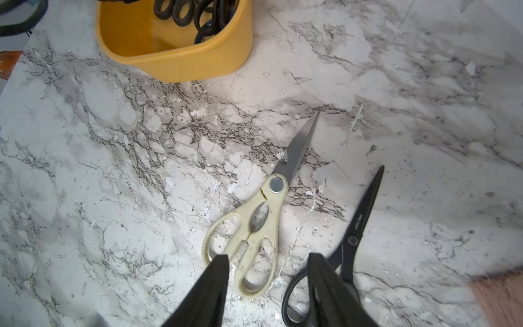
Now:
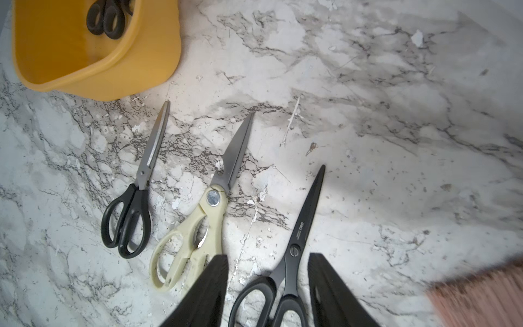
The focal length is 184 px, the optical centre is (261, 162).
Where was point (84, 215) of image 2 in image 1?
[128, 191]
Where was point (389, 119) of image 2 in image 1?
[443, 132]
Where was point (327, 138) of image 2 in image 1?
[386, 143]
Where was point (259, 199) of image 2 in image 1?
[318, 191]
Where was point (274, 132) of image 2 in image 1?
[337, 132]
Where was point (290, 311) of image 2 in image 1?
hidden
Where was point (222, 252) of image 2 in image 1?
[278, 237]
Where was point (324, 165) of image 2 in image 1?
[382, 166]
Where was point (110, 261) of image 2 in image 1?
[153, 239]
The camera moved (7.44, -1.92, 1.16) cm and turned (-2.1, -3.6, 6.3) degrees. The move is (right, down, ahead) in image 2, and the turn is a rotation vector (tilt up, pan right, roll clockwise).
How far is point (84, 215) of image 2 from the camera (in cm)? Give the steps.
Same point in image 1: (128, 191)
Lens distortion: small
Without the rotation = (128, 191) rotated by (2.1, 3.6, -6.3) degrees = (149, 196)
Shift in x = 149 − 84 = 65 px
Pixels from centre = 149 − 261 = -112 px
Depth = (focal length × move right − pixels from centre × move ahead) ÷ shift = (184 × 7.44 − (-112) × 1.16) ÷ 65 = (1368.96 − (-129.92)) ÷ 65 = 1498.88 ÷ 65 = 23.1 cm
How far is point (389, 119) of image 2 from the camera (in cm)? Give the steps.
Same point in image 1: (443, 132)
Lens distortion: small
Without the rotation = (443, 132) rotated by (2.1, 3.6, -6.3) degrees = (464, 101)
Shift in x = 464 − 389 = 75 px
Pixels from centre = 464 − 261 = 203 px
Depth = (focal length × move right − pixels from centre × move ahead) ÷ shift = (184 × 7.44 − 203 × 1.16) ÷ 75 = (1368.96 − 235.48) ÷ 75 = 1133.48 ÷ 75 = 15.1 cm
